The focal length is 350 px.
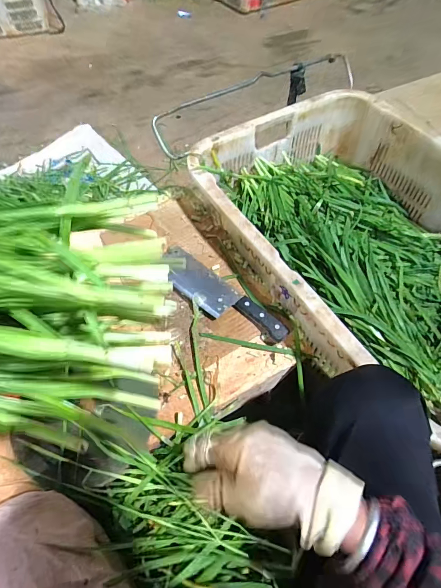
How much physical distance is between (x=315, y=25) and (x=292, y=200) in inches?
54.95

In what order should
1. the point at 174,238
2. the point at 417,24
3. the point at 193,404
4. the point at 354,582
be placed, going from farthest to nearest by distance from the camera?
the point at 417,24 → the point at 174,238 → the point at 193,404 → the point at 354,582

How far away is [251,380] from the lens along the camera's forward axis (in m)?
0.540

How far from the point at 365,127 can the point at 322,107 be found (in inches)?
4.27

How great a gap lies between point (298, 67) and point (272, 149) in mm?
161

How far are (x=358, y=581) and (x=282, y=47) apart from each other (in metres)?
1.780

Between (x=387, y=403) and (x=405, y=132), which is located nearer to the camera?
(x=387, y=403)

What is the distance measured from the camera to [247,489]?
0.310 meters

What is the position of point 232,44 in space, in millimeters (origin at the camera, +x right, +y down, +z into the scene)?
(52, -1084, 1531)

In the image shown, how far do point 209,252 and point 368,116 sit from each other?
0.472m

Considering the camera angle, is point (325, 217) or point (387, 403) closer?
point (387, 403)

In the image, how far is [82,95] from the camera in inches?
54.18

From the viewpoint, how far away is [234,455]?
326 millimetres

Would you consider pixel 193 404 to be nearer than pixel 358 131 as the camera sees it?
Yes

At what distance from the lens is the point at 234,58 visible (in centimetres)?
147.0

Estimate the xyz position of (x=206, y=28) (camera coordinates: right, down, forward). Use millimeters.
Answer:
(-63, -1223, 1619)

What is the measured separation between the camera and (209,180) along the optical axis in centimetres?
62.8

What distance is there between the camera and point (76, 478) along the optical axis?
463 mm

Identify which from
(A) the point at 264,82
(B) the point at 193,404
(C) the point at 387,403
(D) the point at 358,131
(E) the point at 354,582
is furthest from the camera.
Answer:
(A) the point at 264,82

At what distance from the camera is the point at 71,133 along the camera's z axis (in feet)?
3.941

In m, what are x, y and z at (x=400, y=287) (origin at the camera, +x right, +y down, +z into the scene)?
(0.346, -0.012, 0.678)

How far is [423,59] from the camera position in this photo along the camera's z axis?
138.4cm

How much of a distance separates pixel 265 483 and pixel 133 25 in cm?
205.2
